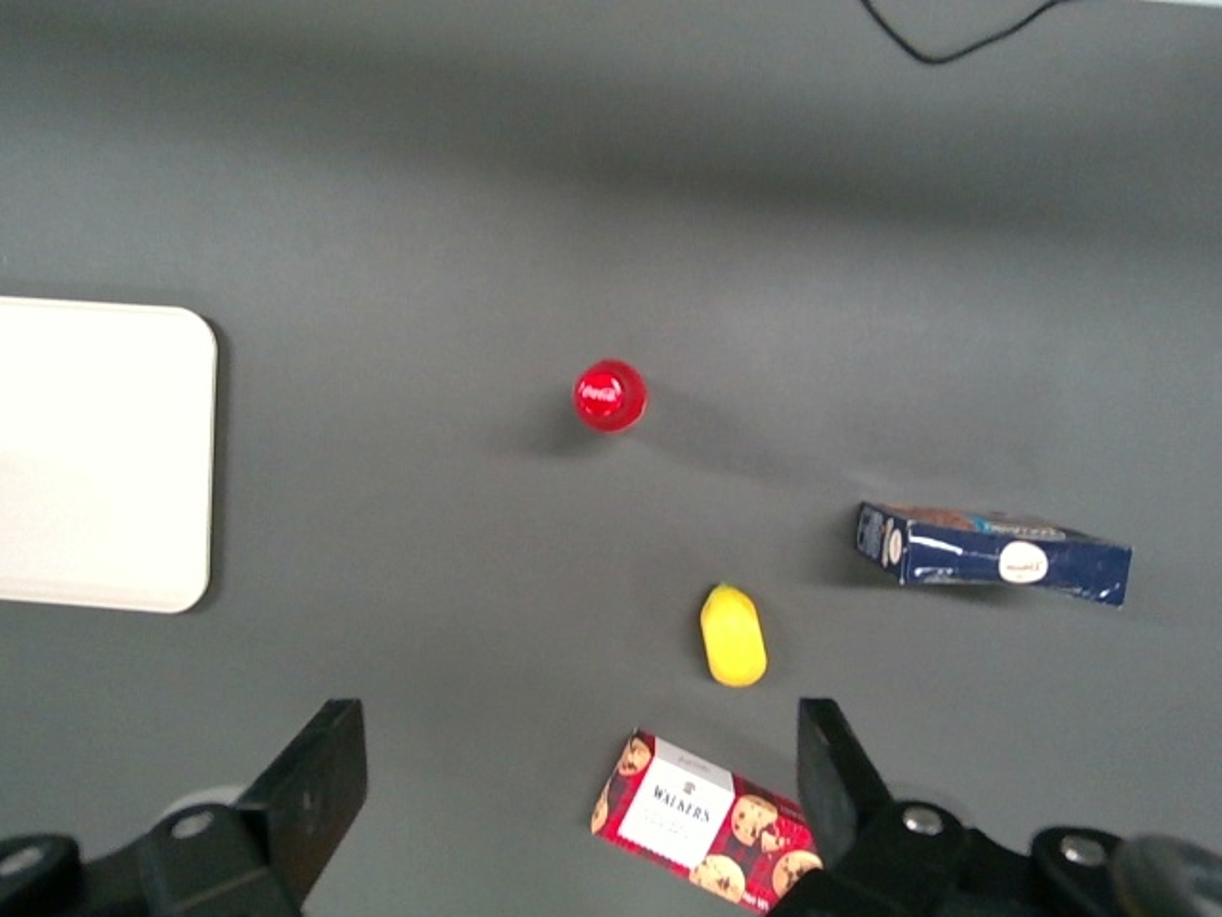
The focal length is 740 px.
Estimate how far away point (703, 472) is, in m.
0.619
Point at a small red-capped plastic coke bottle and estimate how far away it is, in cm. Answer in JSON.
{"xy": [608, 396], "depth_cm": 50.1}
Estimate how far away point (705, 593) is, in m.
0.625
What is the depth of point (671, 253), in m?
0.608
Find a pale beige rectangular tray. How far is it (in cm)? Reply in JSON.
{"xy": [96, 461], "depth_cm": 62.6}
